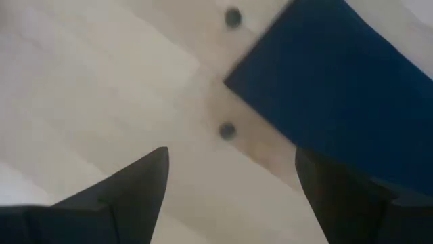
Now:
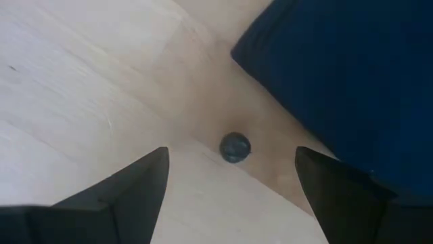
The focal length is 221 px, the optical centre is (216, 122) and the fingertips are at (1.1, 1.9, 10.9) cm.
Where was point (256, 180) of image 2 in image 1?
[241, 153]
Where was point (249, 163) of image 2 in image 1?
[236, 142]
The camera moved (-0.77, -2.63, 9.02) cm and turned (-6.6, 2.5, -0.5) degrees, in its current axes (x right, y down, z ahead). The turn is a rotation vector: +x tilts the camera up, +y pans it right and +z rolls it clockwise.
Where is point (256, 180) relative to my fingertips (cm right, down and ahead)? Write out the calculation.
Match in image 1: (241, 153)
Lens distortion: small
Corrected for the turn = (241, 153) rotated by (6.6, -2.5, 0.5) degrees = (231, 127)
Disparity in y = 127 - 180 = -53 px
Pixels from centre = 127 - 122 = 5 px
Depth = (focal length * move down - pixels from centre * move ahead) / disparity = (221 * (-2.63) - 5 * 9.02) / (-53) = (-581.23 - 45.1) / (-53) = -626.33 / (-53) = 11.8 cm
Right of the camera = (x - centre x) * depth / focal length = (256 - 216) * 11.8 / 221 = 2.1 cm
Down from the camera = (y - centre y) * depth / focal length = (180 - 122) * 11.8 / 221 = 3.1 cm
From the fingertips = (right, down, depth) - fingertips = (2.1, 3.1, 11.8) - (1.1, 1.9, 10.9) = (1.0, 1.2, 0.9) cm
Between the fingers? maybe
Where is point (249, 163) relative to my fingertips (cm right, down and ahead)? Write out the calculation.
Match in image 1: (236, 142)
Lens distortion: small
Corrected for the turn = (236, 142) rotated by (6.6, -2.5, 0.5) degrees = (226, 117)
Disparity in y = 117 - 163 = -46 px
Pixels from centre = 117 - 122 = -5 px
Depth = (focal length * move down - pixels from centre * move ahead) / disparity = (221 * (-2.63) - (-5) * 9.02) / (-46) = (-581.23 - (-45.1)) / (-46) = -536.13 / (-46) = 11.7 cm
Right of the camera = (x - centre x) * depth / focal length = (249 - 216) * 11.7 / 221 = 1.7 cm
Down from the camera = (y - centre y) * depth / focal length = (163 - 122) * 11.7 / 221 = 2.2 cm
From the fingertips = (right, down, depth) - fingertips = (1.7, 2.2, 11.7) - (1.1, 1.9, 10.9) = (0.6, 0.3, 0.8) cm
Between the fingers? maybe
